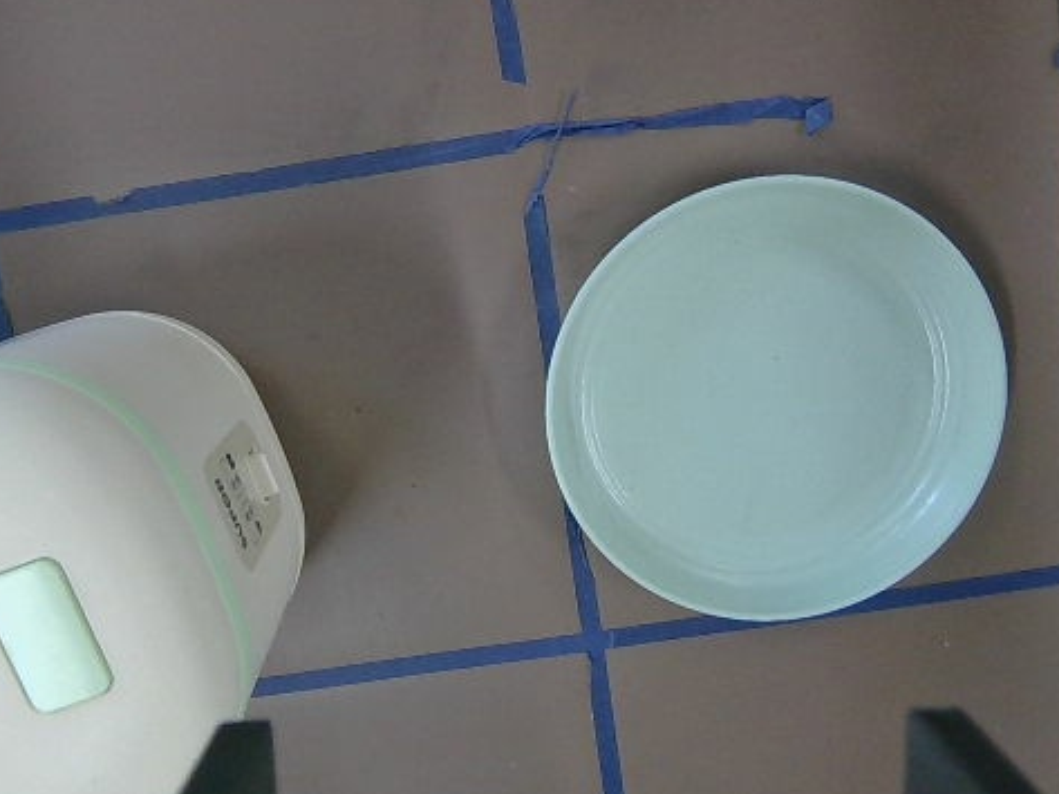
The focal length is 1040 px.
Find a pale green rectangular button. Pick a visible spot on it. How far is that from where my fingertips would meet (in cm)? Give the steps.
Where the fingertips would meet: pixel (585, 744), depth ≈ 16.0 cm
Pale green rectangular button: pixel (36, 613), depth ≈ 29.7 cm
Forward = object depth - fingertip depth = 29.7 - 16.0 = 13.7 cm
Right of the fingertips ≈ -14.8 cm
Down from the fingertips ≈ 1.4 cm
Distance = √(forward² + right² + down²) = √(13.7² + (-14.8)² + 1.4²) = 20.2 cm
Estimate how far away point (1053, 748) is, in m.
0.509
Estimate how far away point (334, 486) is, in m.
0.481
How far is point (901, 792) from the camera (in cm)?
51.4
